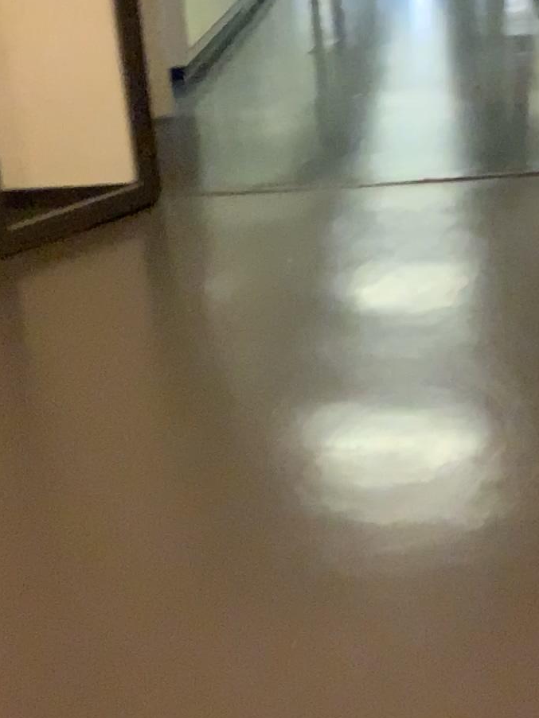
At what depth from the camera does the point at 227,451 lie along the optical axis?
3255 millimetres

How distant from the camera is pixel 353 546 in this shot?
2796 millimetres

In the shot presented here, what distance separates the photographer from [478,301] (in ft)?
13.2

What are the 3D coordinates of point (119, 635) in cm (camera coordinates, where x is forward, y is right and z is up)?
(256, -30, -55)

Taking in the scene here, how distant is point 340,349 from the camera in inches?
149

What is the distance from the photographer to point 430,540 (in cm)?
279

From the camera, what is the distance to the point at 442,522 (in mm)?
2855

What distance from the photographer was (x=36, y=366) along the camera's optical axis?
3.87 metres

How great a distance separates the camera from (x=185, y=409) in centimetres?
351

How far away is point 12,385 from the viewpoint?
3761 mm
